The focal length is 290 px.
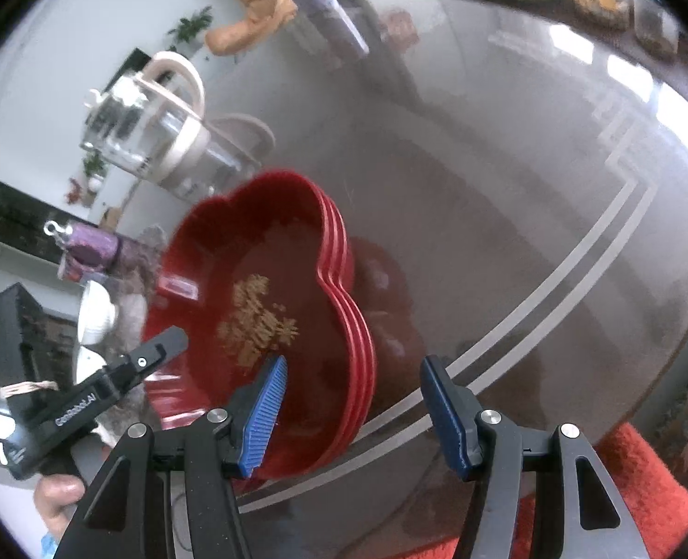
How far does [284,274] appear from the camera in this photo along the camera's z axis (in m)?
0.164

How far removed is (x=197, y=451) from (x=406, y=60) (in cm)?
29.9

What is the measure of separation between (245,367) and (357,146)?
0.563ft

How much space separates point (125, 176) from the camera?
85.79 inches

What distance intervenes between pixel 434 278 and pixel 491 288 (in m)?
0.030

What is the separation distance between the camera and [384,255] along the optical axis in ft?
0.524

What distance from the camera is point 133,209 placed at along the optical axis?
0.481 meters

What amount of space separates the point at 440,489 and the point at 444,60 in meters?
0.302

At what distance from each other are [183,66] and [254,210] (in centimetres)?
37.6

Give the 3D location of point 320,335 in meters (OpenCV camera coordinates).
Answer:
(-0.012, 0.028, 0.142)

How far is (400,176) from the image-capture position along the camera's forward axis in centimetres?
16.9

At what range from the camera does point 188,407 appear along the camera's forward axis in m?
0.162

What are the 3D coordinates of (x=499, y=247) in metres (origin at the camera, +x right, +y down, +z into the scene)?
(0.078, -0.016, 0.128)

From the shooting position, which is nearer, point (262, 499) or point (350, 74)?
point (262, 499)

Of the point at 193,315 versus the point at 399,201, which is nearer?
the point at 399,201

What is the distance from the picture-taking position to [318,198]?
0.124 meters

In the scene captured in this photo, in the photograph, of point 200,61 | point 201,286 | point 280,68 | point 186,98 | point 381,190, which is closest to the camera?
point 381,190

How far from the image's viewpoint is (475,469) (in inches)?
2.30

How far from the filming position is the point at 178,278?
18.9 centimetres

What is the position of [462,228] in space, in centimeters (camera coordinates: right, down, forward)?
(6.2, -2.8, 14.1)

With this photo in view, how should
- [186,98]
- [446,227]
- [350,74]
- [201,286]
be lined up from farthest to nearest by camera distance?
1. [186,98]
2. [350,74]
3. [201,286]
4. [446,227]

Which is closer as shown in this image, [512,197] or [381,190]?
[512,197]

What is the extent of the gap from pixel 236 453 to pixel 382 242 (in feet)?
0.430
